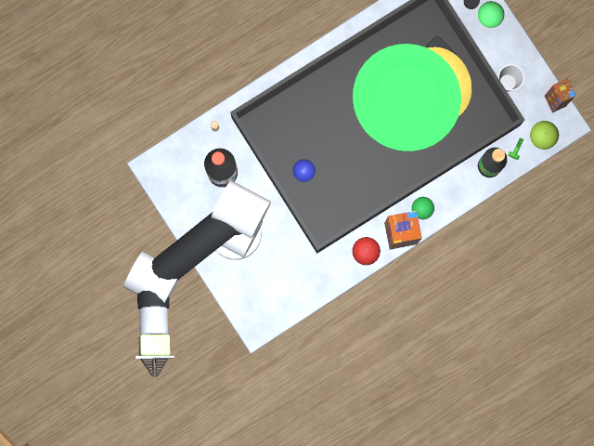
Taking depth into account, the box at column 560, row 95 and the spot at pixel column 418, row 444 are one hundred twenty centimetres apart.
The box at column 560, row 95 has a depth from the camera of four hundred ninety-one centimetres.
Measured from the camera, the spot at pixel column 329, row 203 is five hundred eight centimetres away.
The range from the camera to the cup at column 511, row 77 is five hundred ten centimetres.
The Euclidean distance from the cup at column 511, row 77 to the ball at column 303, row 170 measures fifty-eight centimetres.
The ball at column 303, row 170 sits five hundred three centimetres from the camera.
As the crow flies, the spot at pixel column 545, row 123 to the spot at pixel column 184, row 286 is one hundred twenty centimetres.
